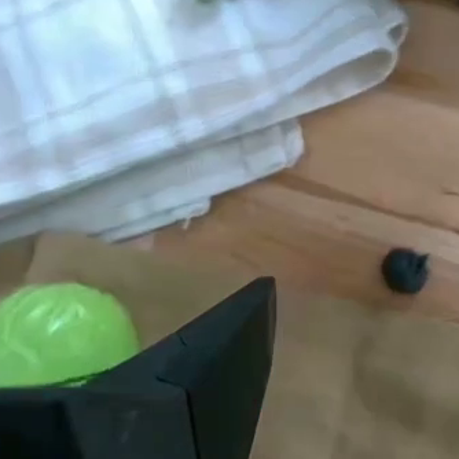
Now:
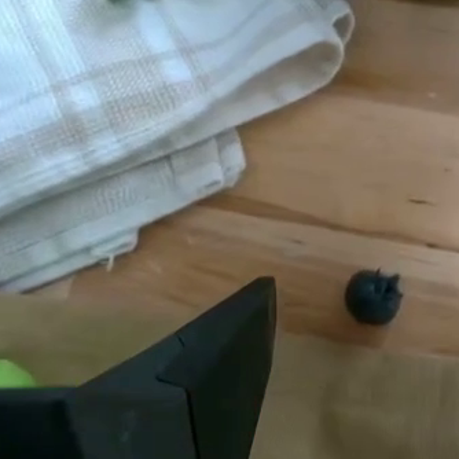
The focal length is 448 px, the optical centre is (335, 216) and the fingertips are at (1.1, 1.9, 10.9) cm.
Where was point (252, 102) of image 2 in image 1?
[313, 96]
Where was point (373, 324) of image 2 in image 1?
[404, 292]
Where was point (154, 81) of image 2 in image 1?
[233, 72]
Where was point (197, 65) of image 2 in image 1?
[269, 60]
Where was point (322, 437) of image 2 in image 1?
[352, 384]
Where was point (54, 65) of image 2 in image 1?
[152, 55]
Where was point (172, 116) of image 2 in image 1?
[247, 104]
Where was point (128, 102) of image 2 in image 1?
[211, 89]
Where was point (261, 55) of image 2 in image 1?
[325, 58]
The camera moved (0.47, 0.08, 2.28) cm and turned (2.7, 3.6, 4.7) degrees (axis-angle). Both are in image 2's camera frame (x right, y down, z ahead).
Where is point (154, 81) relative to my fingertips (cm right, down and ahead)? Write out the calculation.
In image 1: (233, 72)
Lens distortion: small
Corrected for the turn = (233, 72) rotated by (-2.7, -3.6, -4.7) degrees = (194, 103)
Shift in x = 194 - 154 = 40 px
Pixels from centre = 194 - 335 = -141 px
Depth = (focal length * move right - pixels from centre * move ahead) / shift = (448 * 0.47 - (-141) * 2.28) / 40 = (210.56 - (-321.48)) / 40 = 532.04 / 40 = 13.3 cm
Right of the camera = (x - centre x) * depth / focal length = (154 - 335) * 13.3 / 448 = -5.4 cm
Down from the camera = (y - centre y) * depth / focal length = (81 - 216) * 13.3 / 448 = -4.0 cm
From the fingertips = (right, down, depth) - fingertips = (-5.4, -4.0, 13.3) - (1.1, 1.9, 10.9) = (-6.5, -5.9, 2.4) cm
Would the fingertips close on that exact spot? no
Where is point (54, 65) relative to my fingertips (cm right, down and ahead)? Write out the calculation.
In image 1: (152, 55)
Lens distortion: small
Corrected for the turn = (152, 55) rotated by (-2.7, -3.6, -4.7) degrees = (109, 91)
Shift in x = 109 - 54 = 55 px
Pixels from centre = 109 - 335 = -226 px
Depth = (focal length * move right - pixels from centre * move ahead) / shift = (448 * 0.47 - (-226) * 2.28) / 55 = (210.56 - (-515.28)) / 55 = 725.84 / 55 = 13.2 cm
Right of the camera = (x - centre x) * depth / focal length = (54 - 335) * 13.2 / 448 = -8.3 cm
Down from the camera = (y - centre y) * depth / focal length = (65 - 216) * 13.2 / 448 = -4.4 cm
From the fingertips = (right, down, depth) - fingertips = (-8.3, -4.4, 13.2) - (1.1, 1.9, 10.9) = (-9.4, -6.3, 2.3) cm
Would the fingertips close on that exact spot? no
